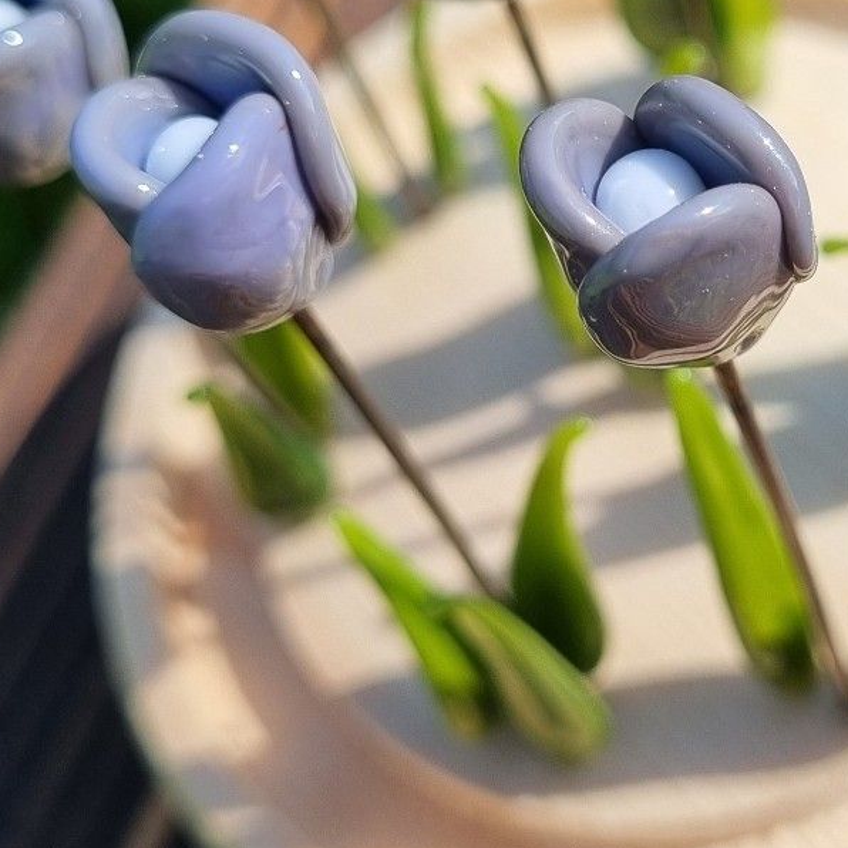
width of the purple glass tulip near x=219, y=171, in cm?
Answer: 2.0cm
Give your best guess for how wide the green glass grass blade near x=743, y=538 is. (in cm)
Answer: 0.5cm
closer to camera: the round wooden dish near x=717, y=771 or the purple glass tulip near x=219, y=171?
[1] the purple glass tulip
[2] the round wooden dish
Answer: [1] the purple glass tulip
